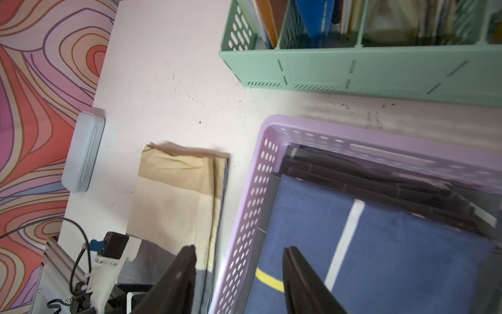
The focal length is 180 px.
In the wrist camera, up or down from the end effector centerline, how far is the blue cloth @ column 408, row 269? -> down 5.2 cm
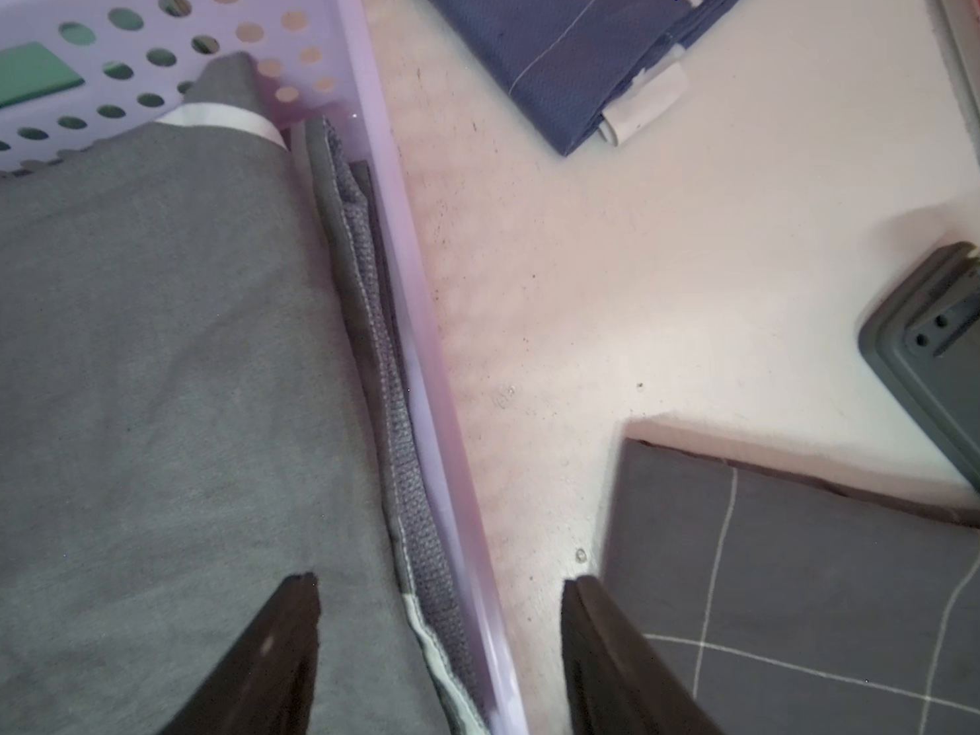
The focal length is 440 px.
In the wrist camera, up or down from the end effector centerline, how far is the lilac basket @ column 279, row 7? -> up 11.6 cm
